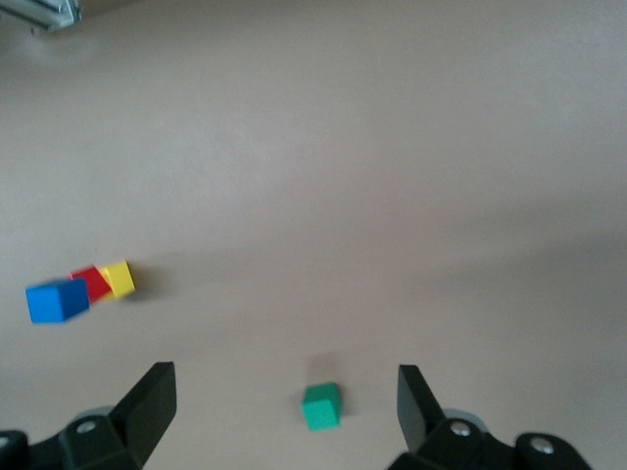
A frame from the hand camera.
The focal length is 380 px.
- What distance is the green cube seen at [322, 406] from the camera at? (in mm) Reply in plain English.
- The green cube seen at [322, 406] sits 562 mm from the camera.
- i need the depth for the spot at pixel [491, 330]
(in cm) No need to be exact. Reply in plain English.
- From where the picture was taken, the spot at pixel [491, 330] is about 56 cm away.
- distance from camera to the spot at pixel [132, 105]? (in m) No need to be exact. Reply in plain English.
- The estimated depth of the spot at pixel [132, 105] from the camera is 0.57 m.
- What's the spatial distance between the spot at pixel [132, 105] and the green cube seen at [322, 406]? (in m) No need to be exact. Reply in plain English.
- The straight-line distance between the spot at pixel [132, 105] and the green cube seen at [322, 406] is 0.54 m.
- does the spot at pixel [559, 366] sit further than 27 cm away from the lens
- yes
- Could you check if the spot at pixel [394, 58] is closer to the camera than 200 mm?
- no
